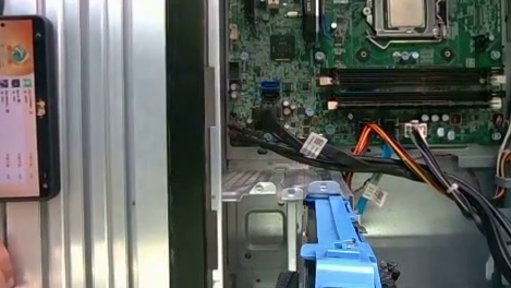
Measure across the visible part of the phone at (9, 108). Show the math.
Real size ~ 16.4 cm
Edge pixels: (5, 17), (14, 200)
Apparent size = sqrt((14 - 5)**2 + (200 - 17)**2) = 183 px
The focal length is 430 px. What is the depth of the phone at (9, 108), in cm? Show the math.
Distance from the camera = focal length * real size / apparent size = 430 * 16.4 / 183 = 38.5 cm
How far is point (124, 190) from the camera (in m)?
0.40
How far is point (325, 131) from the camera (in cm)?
38.0
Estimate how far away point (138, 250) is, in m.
0.40
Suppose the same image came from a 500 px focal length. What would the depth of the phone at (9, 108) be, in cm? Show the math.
Distance from the camera = focal length * real size / apparent size = 500 * 16.4 / 183 = 44.8 cm
